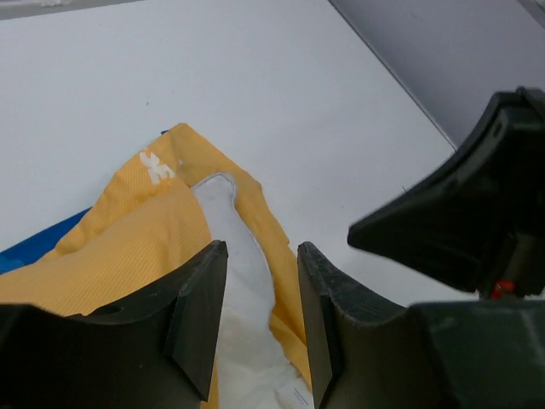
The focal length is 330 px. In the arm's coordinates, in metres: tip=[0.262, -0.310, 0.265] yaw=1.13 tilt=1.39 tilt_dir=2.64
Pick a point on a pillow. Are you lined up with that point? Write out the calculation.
Pillow: at (226, 204)
Spot straight below the gripper: (228, 292)
Gap right in the image ≈ -0.003 m
Gap up in the image ≈ 0.078 m
Image right, in the arm's axes = (cos(yaw), sin(yaw)) = (cos(1.13), sin(1.13)) = (0.427, 0.904)
Image up, in the arm's axes = (-sin(yaw), cos(yaw)) = (-0.904, 0.427)
Move = gap right * image right + gap up * image up = -0.003 * (0.427, 0.904) + 0.078 * (-0.904, 0.427) = (-0.072, 0.031) m
Goal = tip + move = (0.262, -0.310) + (-0.072, 0.031) = (0.190, -0.279) m
Distance to move = sqrt((-0.072)^2 + 0.031^2) = 0.078 m
Lined up (within 0.02 m)? 0.078 >= 0.02, so no
